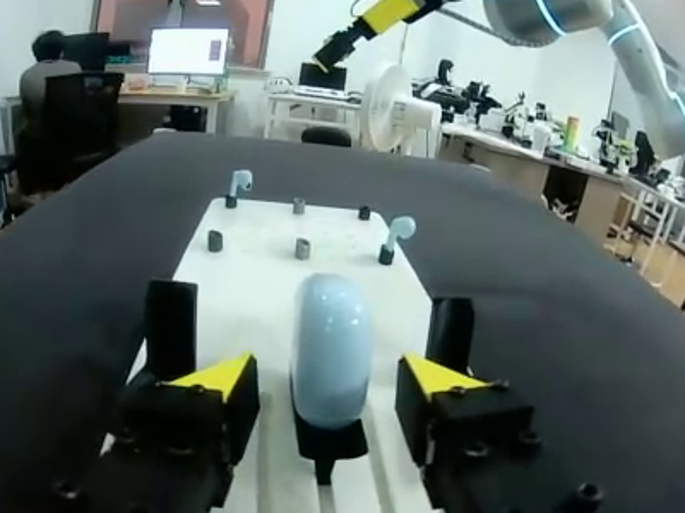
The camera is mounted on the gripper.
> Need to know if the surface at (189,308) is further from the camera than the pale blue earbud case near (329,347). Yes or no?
Yes
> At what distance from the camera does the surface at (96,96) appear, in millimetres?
It's 1280 mm away.
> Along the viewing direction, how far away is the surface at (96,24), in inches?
Its depth is about 76.9 in.
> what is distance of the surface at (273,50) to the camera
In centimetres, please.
Around 226.5 cm.
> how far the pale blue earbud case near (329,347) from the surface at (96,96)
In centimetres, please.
181.4 cm or so.
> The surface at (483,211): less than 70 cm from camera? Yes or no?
Yes
